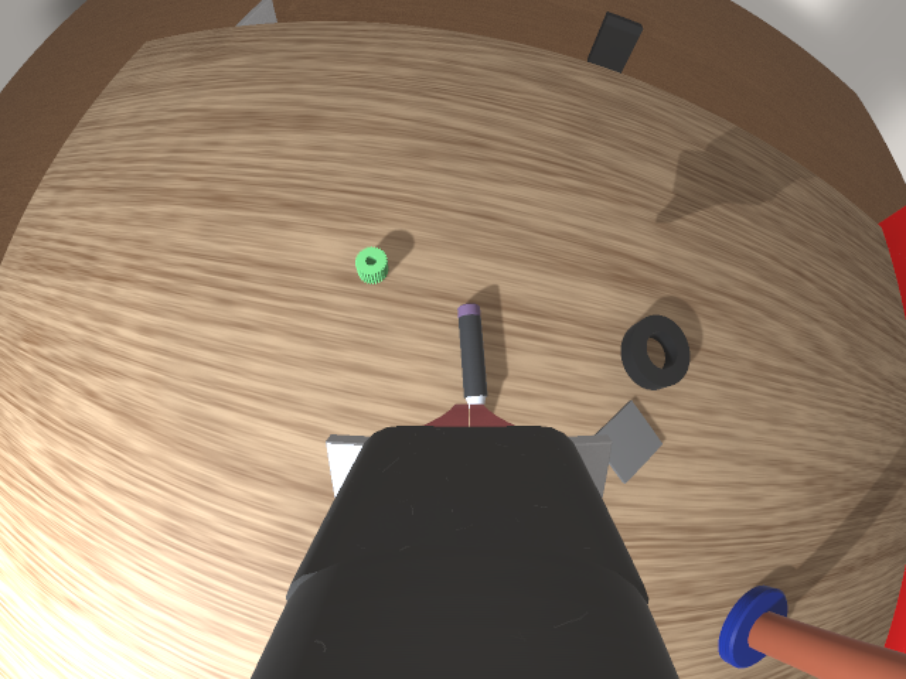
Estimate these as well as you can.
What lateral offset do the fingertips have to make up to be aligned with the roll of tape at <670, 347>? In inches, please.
Compared with the fingertips, the roll of tape at <670, 347> sits off to the side by 6.8 inches right.
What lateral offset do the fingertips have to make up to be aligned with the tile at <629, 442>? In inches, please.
Compared with the fingertips, the tile at <629, 442> sits off to the side by 5.1 inches right.
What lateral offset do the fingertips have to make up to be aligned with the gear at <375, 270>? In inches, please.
Compared with the fingertips, the gear at <375, 270> sits off to the side by 2.8 inches left.
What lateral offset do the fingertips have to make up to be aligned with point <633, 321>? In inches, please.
Compared with the fingertips, point <633, 321> sits off to the side by 5.7 inches right.
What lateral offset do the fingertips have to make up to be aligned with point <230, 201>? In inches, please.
Compared with the fingertips, point <230, 201> sits off to the side by 8.9 inches left.
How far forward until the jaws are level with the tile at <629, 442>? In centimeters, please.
The along-axis distance from the fingertips to the tile at <629, 442> works out to 10.9 centimeters.
